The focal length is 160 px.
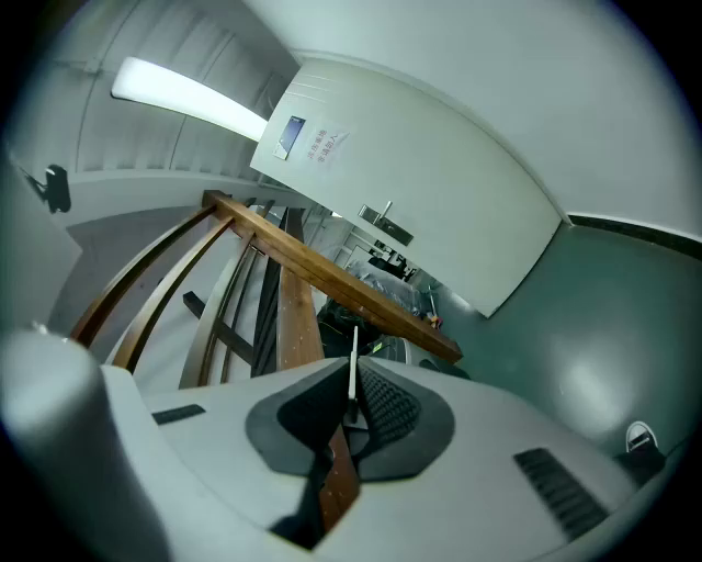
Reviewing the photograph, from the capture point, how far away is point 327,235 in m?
5.271

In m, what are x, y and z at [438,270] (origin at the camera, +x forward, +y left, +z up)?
(0.980, -0.540, 0.053)

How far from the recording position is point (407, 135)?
0.723m

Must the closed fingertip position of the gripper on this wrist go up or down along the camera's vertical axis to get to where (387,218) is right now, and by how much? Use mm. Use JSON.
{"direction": "up", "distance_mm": 406}

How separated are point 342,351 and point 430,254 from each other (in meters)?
1.039

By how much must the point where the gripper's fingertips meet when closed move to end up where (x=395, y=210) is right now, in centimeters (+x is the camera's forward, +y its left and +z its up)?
(79.6, -25.4, 45.0)

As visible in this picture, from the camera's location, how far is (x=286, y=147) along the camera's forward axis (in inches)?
34.34

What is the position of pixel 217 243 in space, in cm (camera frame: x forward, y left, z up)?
(275.5, 270.8, 71.8)

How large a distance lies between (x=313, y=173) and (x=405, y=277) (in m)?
2.795

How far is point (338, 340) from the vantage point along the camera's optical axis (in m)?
1.386

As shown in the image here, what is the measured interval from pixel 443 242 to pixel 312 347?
3.023 ft

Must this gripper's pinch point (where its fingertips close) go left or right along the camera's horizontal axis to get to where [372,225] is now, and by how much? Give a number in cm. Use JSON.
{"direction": "right", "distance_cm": 12.5}

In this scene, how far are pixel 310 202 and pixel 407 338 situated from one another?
2.936 meters

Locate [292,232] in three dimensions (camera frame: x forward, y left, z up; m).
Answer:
(1.648, 0.634, 0.491)

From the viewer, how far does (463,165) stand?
71.5 centimetres

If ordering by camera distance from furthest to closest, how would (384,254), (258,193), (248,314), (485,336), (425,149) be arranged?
(384,254), (248,314), (258,193), (485,336), (425,149)

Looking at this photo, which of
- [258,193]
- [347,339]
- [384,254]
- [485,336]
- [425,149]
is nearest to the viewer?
[425,149]

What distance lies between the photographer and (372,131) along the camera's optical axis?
753 mm

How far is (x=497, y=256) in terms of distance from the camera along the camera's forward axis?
0.851m

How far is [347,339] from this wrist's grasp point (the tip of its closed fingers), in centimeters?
143.2

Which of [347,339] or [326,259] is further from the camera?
[347,339]

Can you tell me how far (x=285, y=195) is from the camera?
2150mm

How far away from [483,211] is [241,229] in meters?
1.592

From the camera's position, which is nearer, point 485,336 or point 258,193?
point 485,336

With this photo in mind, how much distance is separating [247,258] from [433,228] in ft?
11.255

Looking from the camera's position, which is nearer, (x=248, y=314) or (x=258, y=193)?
(x=258, y=193)

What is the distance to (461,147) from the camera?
0.678m
